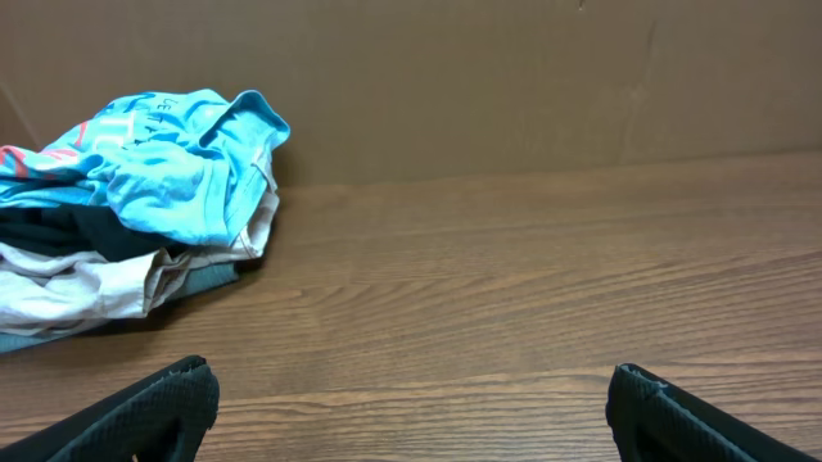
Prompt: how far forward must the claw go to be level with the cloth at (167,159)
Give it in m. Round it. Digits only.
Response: 0.28

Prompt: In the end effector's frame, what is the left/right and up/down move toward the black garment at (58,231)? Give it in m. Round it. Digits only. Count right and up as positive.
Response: -0.29, -0.08

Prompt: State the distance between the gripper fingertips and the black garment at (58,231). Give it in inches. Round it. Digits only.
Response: 15

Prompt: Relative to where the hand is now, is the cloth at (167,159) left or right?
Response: left

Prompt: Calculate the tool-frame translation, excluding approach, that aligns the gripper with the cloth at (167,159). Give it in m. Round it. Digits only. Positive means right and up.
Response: -0.22, -0.03

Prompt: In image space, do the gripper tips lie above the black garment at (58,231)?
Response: no

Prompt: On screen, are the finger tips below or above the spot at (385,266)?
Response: below

